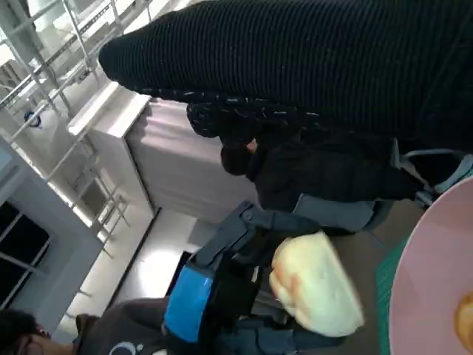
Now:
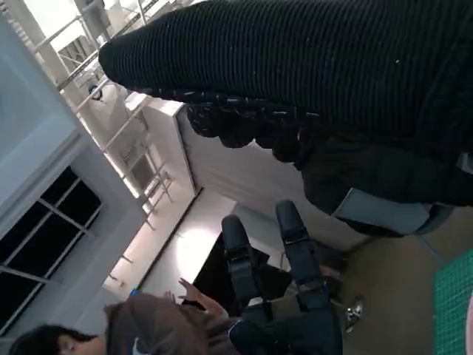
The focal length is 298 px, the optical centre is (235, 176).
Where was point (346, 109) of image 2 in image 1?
on the gripper
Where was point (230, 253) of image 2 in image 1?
moved
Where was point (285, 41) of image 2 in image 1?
on the gripper
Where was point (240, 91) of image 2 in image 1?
on the gripper
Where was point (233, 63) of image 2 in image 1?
on the gripper
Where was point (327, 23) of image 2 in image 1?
on the gripper
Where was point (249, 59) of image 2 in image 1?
on the gripper
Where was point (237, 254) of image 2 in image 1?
moved
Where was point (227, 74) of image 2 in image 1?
on the gripper
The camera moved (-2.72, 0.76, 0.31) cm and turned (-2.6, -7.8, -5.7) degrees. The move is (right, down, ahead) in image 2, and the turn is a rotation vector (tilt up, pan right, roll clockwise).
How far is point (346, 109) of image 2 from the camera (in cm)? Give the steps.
In image 1: it moves with the camera, so can't triangulate
Depth by eye: about 5.5 cm
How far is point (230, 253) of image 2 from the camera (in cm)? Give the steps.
In image 1: it moved, so can't triangulate
Depth by eye: about 22.1 cm
